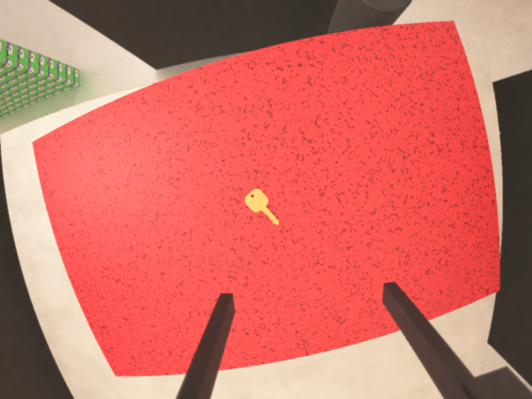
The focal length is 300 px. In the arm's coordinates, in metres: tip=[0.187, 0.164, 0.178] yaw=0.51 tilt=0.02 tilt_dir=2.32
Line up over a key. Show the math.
Key: pixel (259, 204)
Spot straight below the gripper: (293, 214)
Offset right in the image ≈ -0.039 m
Offset up in the image ≈ 0.015 m
Image right, in the arm's axes = (cos(yaw), sin(yaw)) = (cos(0.51), sin(0.51)) = (0.873, 0.488)
Image up, in the arm's axes = (-sin(yaw), cos(yaw)) = (-0.488, 0.873)
Move = offset right × image right + offset up × image up = -0.039 × (0.873, 0.488) + 0.015 × (-0.488, 0.873) = (-0.041, -0.006) m
Goal = tip + move = (0.187, 0.164) + (-0.041, -0.006) = (0.146, 0.158) m
Length of the move = √((-0.041)² + (-0.006)²) = 0.041 m
Lined up to begin with (within 0.02 m)? 0.041 ≥ 0.02, so no
